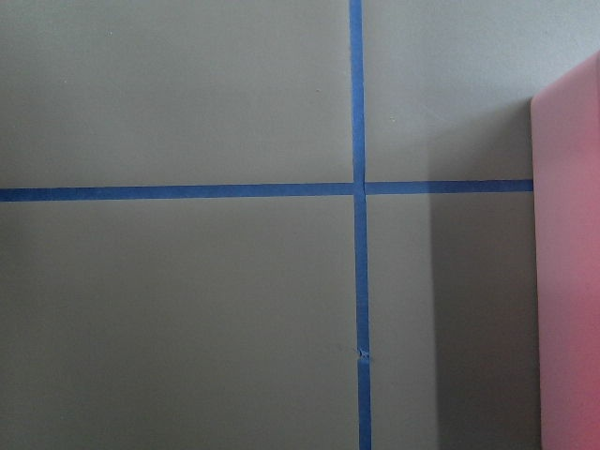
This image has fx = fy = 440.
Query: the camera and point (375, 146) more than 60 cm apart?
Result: no
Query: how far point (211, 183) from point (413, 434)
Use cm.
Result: about 26.2 cm
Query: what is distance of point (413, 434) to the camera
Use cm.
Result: about 35.6 cm
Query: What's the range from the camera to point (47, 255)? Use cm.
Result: about 34.3 cm
